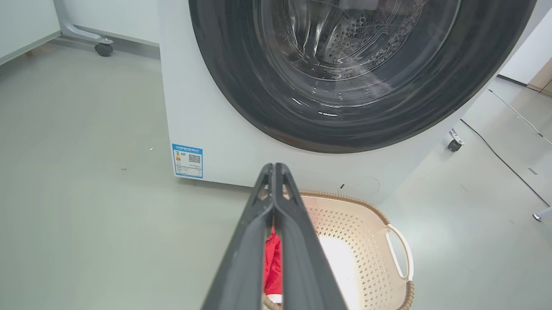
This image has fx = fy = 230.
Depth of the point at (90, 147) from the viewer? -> Approximately 62.2 cm.
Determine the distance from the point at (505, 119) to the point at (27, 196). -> Approximately 275.0 cm.
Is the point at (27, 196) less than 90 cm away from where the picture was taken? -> Yes.
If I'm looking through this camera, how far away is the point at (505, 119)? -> Approximately 176.3 cm.
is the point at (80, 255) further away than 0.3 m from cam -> Yes.
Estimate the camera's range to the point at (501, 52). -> Approximately 34.4 cm.
